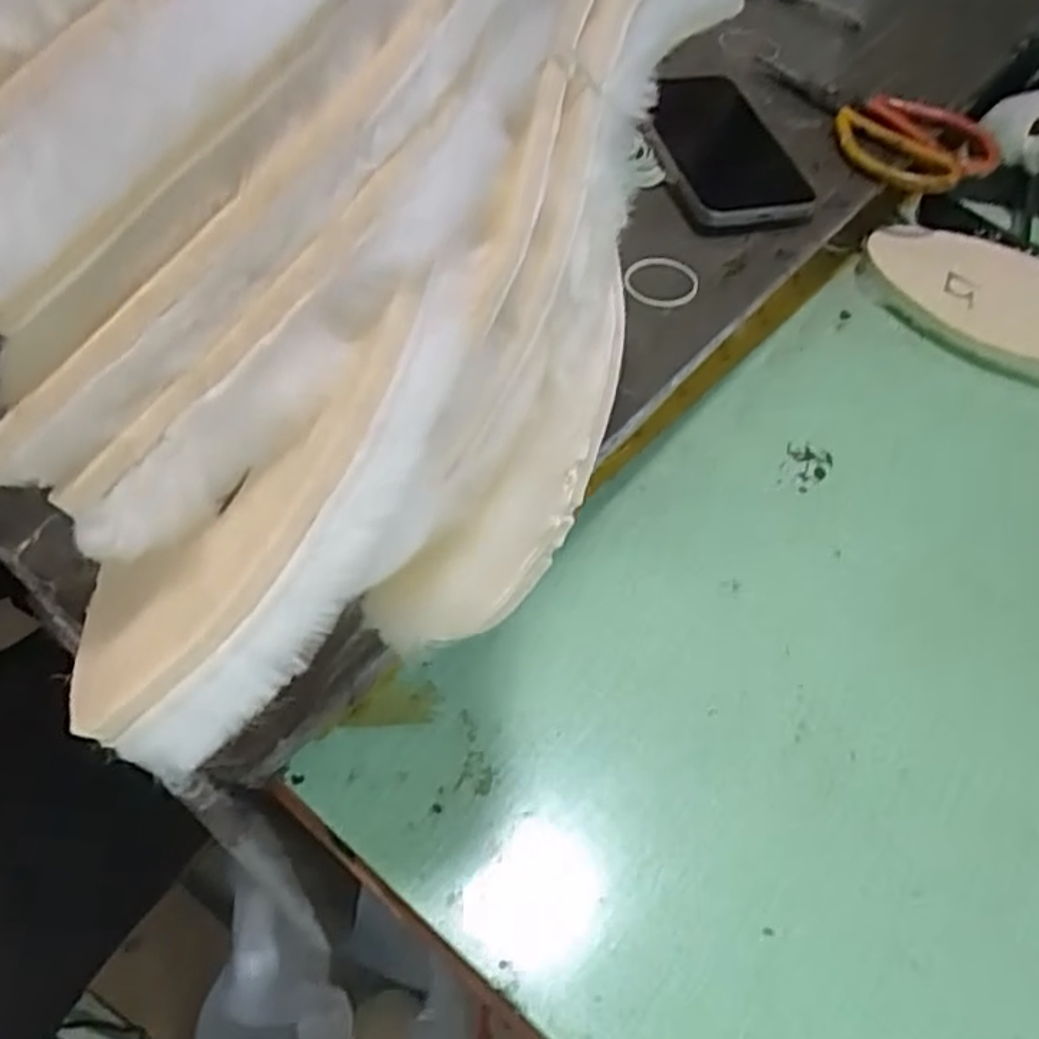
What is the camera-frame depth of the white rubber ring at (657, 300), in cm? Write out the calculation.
Edges: (623, 283), (699, 283)
Real size across the line of sight ≈ 4.2 cm
Size in the image = 699 − 623 = 76 px
Focal length ≈ 870 px
Depth = focal length × real size ÷ size in the image = 870 × 4.2 ÷ 76 = 48.1 cm
